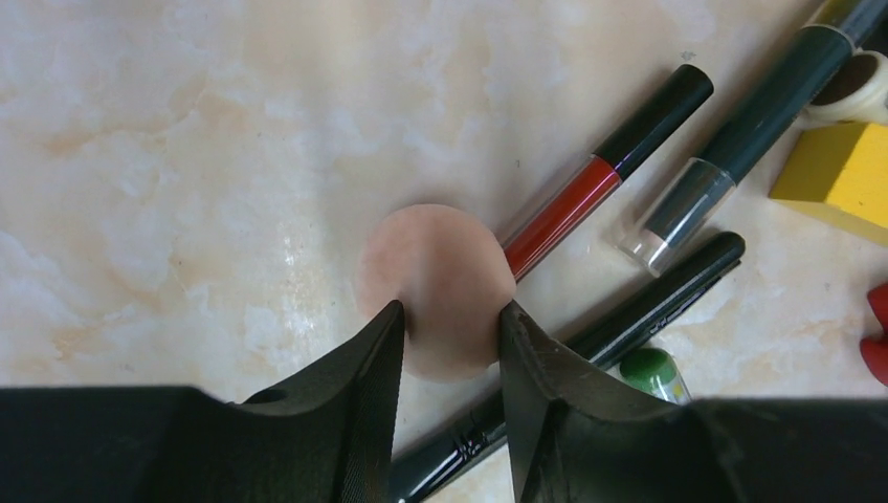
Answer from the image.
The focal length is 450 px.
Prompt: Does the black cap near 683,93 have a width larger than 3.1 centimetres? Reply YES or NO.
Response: NO.

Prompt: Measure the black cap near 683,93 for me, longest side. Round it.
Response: 4 centimetres.

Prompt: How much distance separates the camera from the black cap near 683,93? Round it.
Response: 14 centimetres.

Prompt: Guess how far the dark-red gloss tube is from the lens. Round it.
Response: 14 centimetres.

